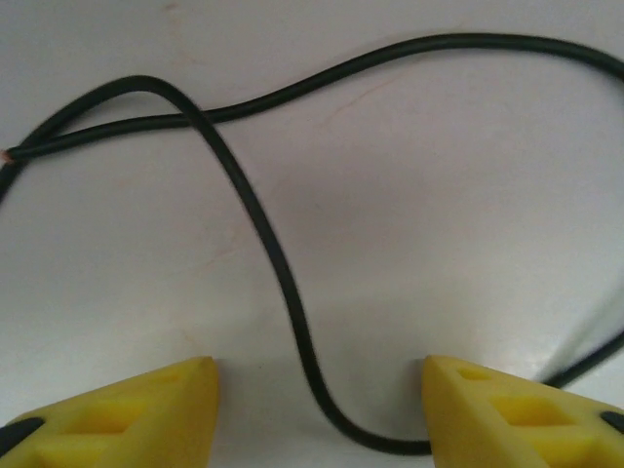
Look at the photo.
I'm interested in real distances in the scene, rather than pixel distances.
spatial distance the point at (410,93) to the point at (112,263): 84 millimetres.
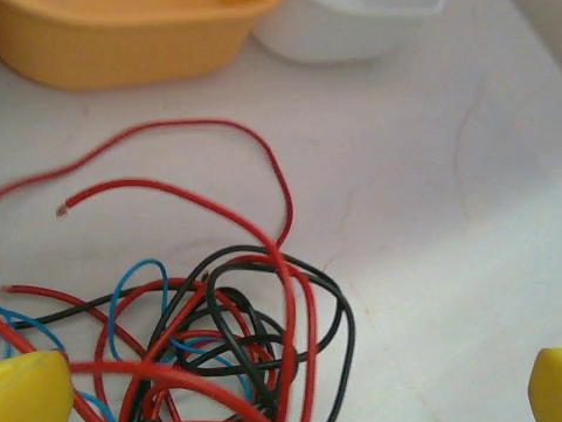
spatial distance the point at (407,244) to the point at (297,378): 120 millimetres.
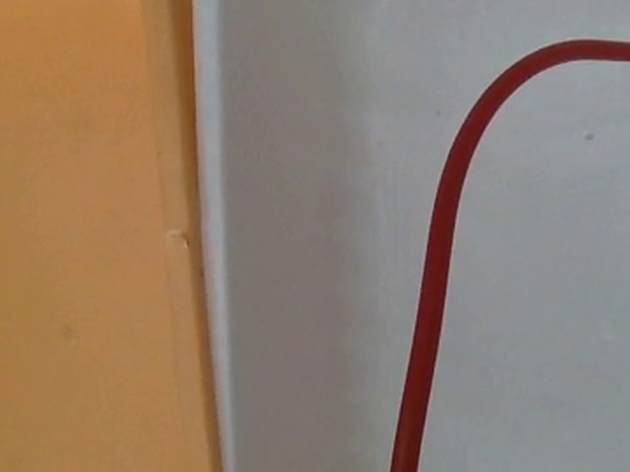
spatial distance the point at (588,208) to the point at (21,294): 172 millimetres.
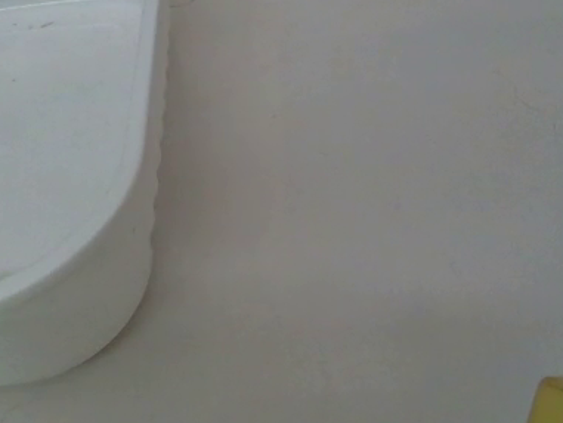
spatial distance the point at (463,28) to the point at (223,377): 208 millimetres.
